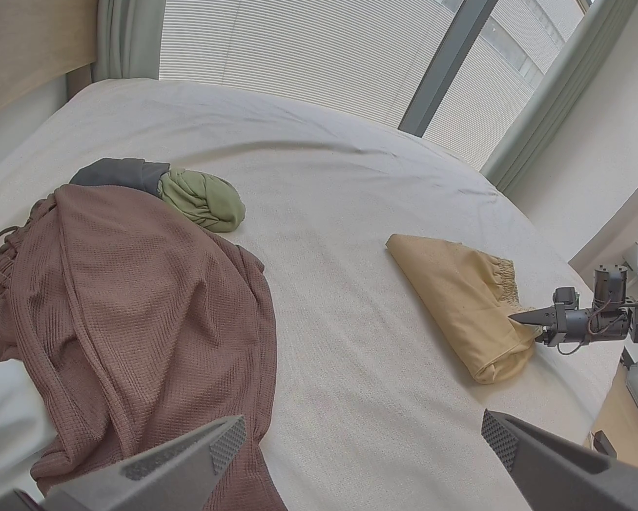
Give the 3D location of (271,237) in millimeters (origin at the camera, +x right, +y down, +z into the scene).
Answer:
(-66, -25, 356)

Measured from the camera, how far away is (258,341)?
0.233 metres

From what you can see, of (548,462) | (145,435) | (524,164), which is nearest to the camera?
(548,462)

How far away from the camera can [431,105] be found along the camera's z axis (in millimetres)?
1266

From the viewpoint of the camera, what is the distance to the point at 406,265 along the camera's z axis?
1.208ft

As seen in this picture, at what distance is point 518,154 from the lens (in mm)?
1466

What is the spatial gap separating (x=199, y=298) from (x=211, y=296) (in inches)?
0.70

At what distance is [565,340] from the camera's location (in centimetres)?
28.3

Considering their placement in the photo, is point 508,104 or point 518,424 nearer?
point 518,424

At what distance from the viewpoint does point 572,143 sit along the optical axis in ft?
4.067

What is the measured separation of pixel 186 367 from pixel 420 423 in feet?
0.753

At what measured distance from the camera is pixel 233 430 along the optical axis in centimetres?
7.9

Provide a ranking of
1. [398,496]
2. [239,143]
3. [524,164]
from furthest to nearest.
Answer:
[524,164] > [239,143] > [398,496]

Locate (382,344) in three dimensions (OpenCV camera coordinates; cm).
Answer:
(7.3, 10.4, 27.7)

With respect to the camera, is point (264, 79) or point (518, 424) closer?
point (518, 424)

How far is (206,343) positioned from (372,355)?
17.2 centimetres

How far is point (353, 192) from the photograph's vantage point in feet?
1.725

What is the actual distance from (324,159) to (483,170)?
1.610 metres

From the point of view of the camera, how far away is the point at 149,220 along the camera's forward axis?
251 millimetres

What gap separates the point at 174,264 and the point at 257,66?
1219 millimetres

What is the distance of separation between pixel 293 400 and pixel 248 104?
918mm

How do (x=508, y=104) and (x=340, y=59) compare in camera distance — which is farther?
(x=508, y=104)

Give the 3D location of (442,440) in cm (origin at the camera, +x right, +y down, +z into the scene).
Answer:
(12.5, 19.2, 19.9)
